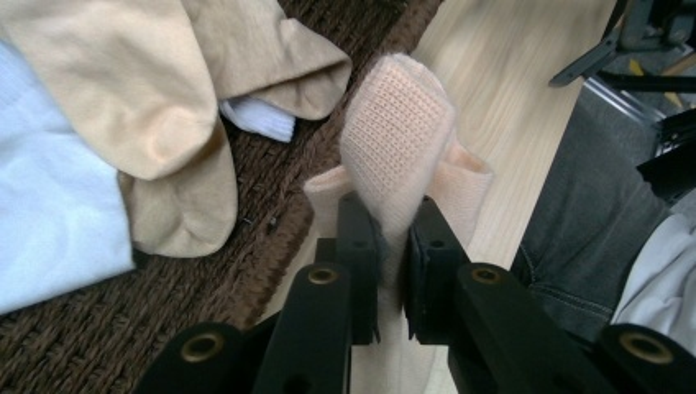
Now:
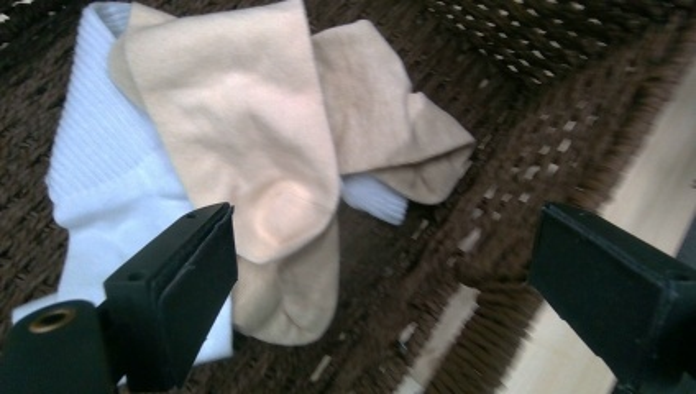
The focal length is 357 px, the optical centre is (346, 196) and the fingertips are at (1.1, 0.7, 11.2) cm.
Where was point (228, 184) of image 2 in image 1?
[113, 112]
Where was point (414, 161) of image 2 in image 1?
[290, 77]
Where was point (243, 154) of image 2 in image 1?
[121, 80]
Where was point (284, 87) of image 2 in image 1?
[150, 12]
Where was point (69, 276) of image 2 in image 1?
out of view
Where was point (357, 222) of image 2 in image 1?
[251, 145]
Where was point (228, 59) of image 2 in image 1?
out of view
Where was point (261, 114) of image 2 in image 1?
[129, 36]
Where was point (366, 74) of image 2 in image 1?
[237, 3]
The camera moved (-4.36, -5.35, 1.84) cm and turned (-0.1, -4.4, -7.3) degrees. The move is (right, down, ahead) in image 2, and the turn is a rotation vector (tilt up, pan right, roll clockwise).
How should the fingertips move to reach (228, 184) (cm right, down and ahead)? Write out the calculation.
Same point in image 1: (113, 112)
Lens distortion: small
With the camera's turn undone = (113, 112) rotated by (0.1, 4.4, 7.3) degrees = (162, 89)
Disparity in y = 89 - 184 = -95 px
Pixels from centre = 89 - 196 = -107 px
Depth = (focal length * move down - pixels from centre * move ahead) / disparity = (357 * (-5.35) - (-107) * 1.84) / (-95) = (-1909.95 - (-196.88)) / (-95) = -1713.07 / (-95) = 18.0 cm
Right of the camera = (x - centre x) * depth / focal length = (228 - 346) * 18.0 / 357 = -5.9 cm
Down from the camera = (y - centre y) * depth / focal length = (184 - 196) * 18.0 / 357 = -0.6 cm
Offset = (right, down, depth) - fingertips = (-5.9, -0.6, 18.0) - (1.1, 0.7, 11.2) = (-7.0, -1.3, 6.8) cm
Would closing now pinch that exact spot? no
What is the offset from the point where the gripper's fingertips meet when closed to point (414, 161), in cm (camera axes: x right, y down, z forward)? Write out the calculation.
Same point in image 1: (290, 77)
Lens distortion: small
With the camera's turn undone = (290, 77) rotated by (0.1, 4.4, 7.3) degrees = (333, 73)
Disparity in y = 73 - 161 = -88 px
Pixels from centre = 73 - 196 = -123 px
Depth = (focal length * move down - pixels from centre * move ahead) / disparity = (357 * (-5.35) - (-123) * 1.84) / (-88) = (-1909.95 - (-226.32)) / (-88) = -1683.63 / (-88) = 19.1 cm
Right of the camera = (x - centre x) * depth / focal length = (414 - 346) * 19.1 / 357 = 3.6 cm
Down from the camera = (y - centre y) * depth / focal length = (161 - 196) * 19.1 / 357 = -1.9 cm
Offset = (right, down, depth) - fingertips = (3.6, -1.9, 19.1) - (1.1, 0.7, 11.2) = (2.5, -2.6, 7.9) cm
Would closing now pinch that exact spot? no
